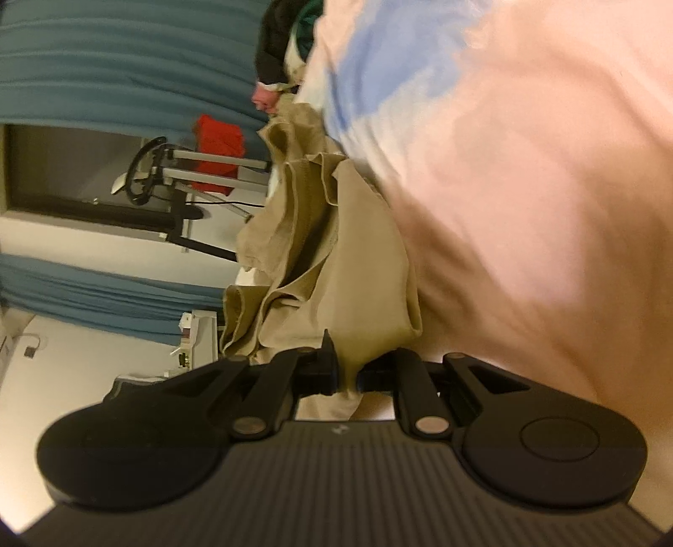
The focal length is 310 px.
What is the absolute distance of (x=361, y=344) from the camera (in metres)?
0.100

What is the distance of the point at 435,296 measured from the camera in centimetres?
16.3

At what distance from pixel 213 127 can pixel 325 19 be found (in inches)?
31.68

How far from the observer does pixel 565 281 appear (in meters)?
0.102

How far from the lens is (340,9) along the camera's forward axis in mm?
340

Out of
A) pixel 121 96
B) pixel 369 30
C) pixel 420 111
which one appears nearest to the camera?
pixel 420 111

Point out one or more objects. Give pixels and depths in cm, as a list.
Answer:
- stand (189, 189): 105.8 cm

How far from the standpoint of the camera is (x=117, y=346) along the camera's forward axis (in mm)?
1735

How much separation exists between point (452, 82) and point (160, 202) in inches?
76.95

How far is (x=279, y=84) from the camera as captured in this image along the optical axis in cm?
104.2

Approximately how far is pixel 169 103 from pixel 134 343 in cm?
162.7

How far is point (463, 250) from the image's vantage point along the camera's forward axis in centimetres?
15.3

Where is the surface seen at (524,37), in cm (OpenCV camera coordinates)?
(10.1, -12.5, 11.6)

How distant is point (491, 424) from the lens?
0.053 meters

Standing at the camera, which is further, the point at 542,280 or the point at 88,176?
the point at 88,176

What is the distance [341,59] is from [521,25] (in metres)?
0.267

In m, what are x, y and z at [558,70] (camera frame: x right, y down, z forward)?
(0.103, -0.092, 0.100)

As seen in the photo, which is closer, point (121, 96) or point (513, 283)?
point (513, 283)
